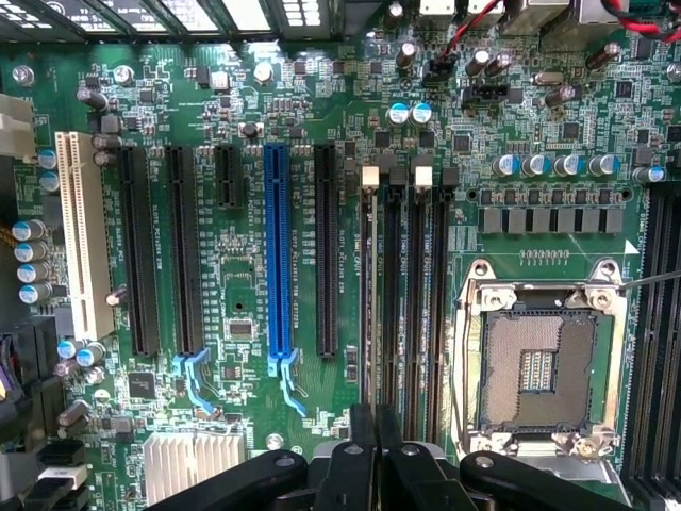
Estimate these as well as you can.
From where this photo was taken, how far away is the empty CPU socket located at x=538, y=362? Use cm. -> around 19.1 centimeters
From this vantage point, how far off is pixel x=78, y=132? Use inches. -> around 6.4 inches
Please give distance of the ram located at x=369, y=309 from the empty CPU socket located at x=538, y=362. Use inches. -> around 3.2 inches
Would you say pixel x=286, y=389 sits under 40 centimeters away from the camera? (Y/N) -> Y
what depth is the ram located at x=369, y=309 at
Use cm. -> around 18.7 centimeters
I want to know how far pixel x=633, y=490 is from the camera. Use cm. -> around 19.3 centimeters
